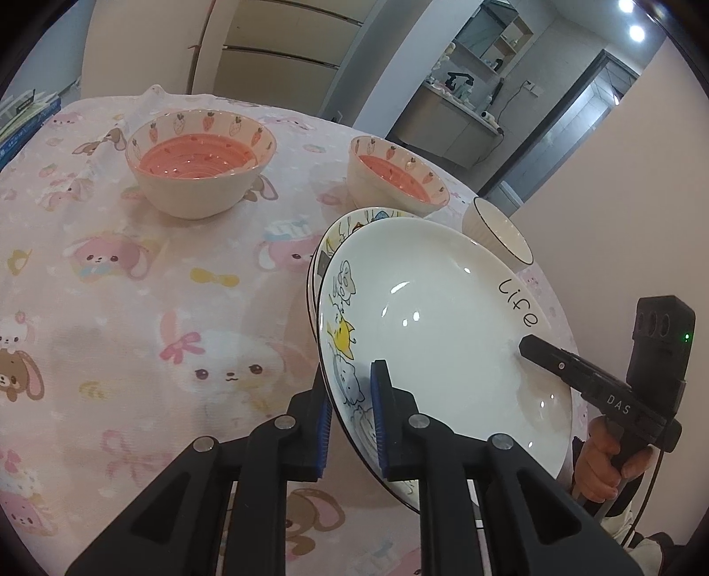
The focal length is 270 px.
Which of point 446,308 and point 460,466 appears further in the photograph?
point 446,308

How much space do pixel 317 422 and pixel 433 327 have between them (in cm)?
12.1

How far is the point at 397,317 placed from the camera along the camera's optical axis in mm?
167

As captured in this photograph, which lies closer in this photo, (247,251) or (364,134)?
(247,251)

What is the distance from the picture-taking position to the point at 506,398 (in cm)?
17.1

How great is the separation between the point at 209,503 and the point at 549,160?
12.199 ft

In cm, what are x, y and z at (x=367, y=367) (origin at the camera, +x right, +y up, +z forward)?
(0.6, -3.4, 13.4)

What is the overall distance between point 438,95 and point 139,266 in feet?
5.404

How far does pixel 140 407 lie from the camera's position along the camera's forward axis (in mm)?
107

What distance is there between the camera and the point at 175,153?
181mm

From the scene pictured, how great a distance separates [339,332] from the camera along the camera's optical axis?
0.122 meters

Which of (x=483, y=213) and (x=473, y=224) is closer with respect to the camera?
(x=473, y=224)

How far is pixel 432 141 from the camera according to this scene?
1502 millimetres

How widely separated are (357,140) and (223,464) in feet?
0.986

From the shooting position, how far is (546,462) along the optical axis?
12.5 centimetres

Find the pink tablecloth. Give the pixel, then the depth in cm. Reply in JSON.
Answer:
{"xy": [132, 311], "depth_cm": 13.0}

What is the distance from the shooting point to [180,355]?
0.134 metres

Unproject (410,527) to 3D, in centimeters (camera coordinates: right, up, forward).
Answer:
(3.8, -15.5, 13.3)
